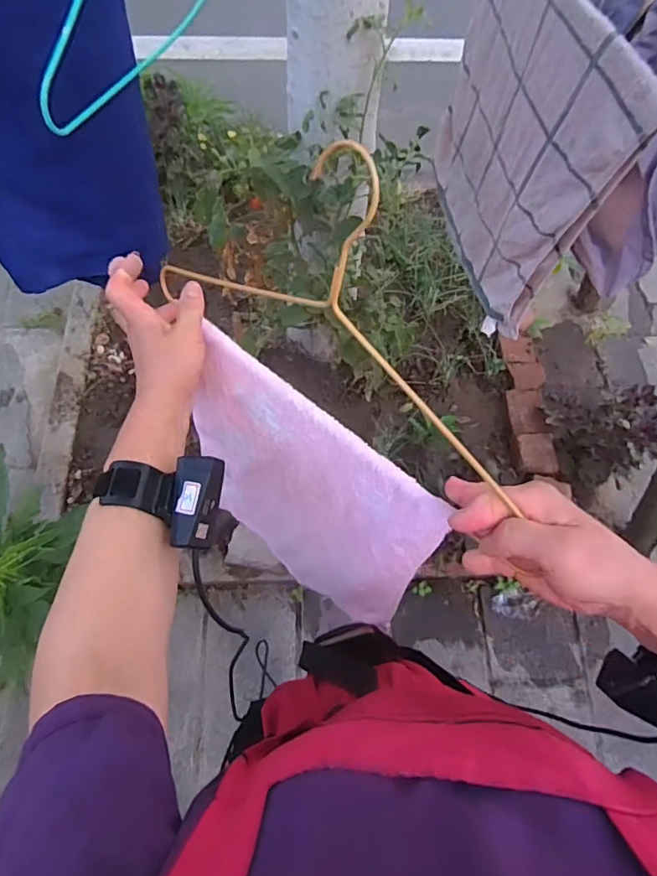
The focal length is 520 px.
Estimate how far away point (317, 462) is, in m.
0.512
